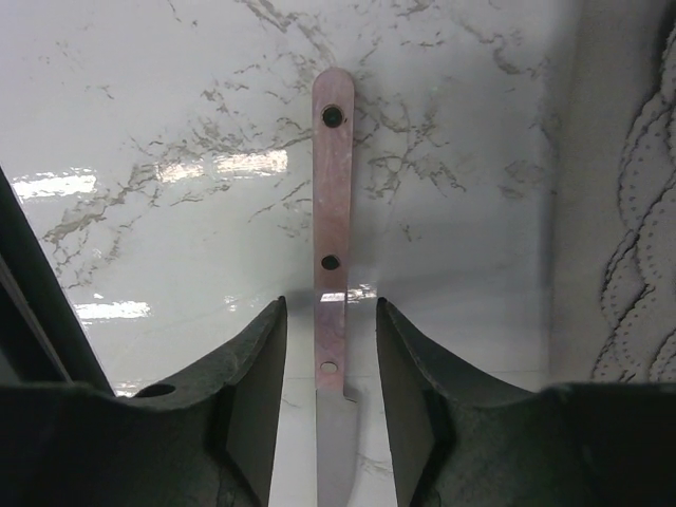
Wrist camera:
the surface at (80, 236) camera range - 15 centimeters
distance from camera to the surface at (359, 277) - 15 centimeters
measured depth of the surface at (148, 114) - 12 centimeters
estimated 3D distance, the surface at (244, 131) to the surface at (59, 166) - 6 centimeters
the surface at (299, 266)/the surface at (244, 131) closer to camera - the surface at (244, 131)
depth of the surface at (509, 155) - 12 centimeters
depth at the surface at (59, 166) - 13 centimeters
